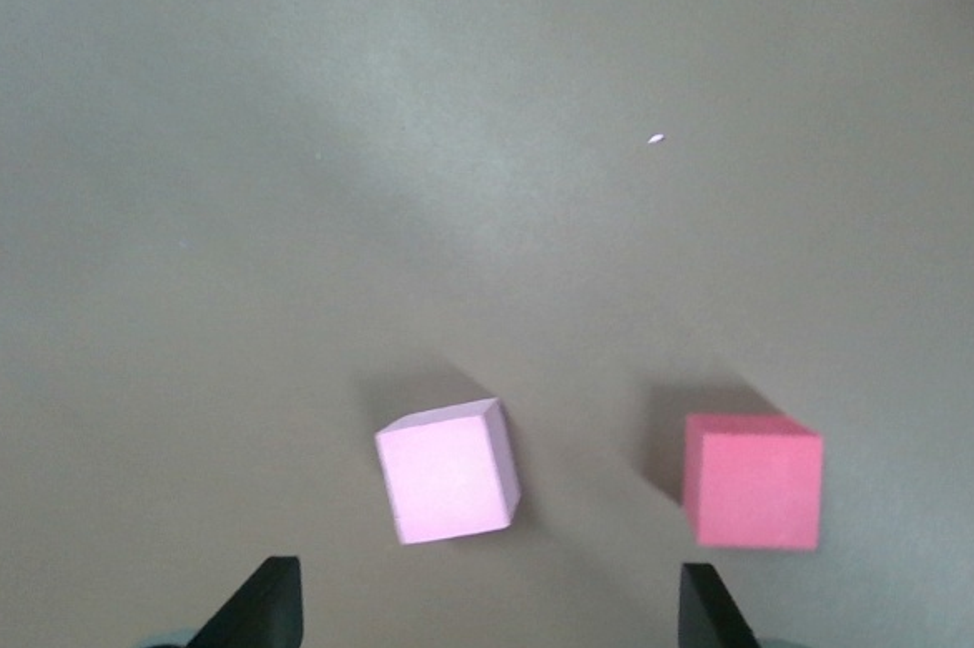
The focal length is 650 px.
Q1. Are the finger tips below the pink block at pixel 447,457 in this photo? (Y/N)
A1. Y

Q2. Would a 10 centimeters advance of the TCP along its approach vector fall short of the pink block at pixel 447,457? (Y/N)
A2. Y

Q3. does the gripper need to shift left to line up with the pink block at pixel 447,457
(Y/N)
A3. Y

